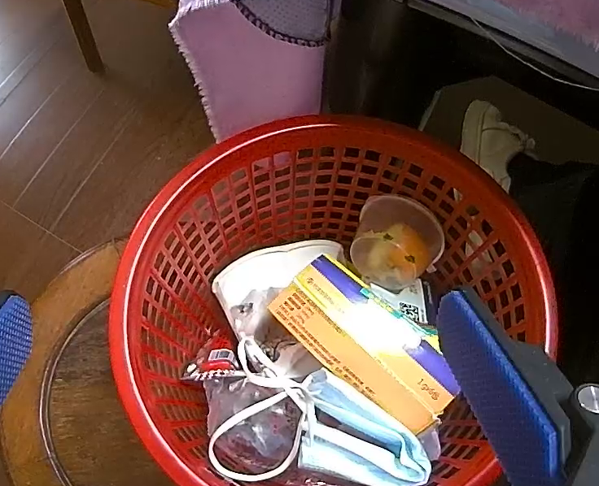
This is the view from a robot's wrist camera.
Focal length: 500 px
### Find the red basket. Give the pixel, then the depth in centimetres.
(x=154, y=283), 23.5 cm

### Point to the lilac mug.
no lilac mug in this image

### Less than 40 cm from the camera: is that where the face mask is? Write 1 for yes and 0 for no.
1

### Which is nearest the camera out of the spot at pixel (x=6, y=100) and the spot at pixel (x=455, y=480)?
the spot at pixel (x=455, y=480)

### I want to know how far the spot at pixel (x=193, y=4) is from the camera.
around 16.5 cm

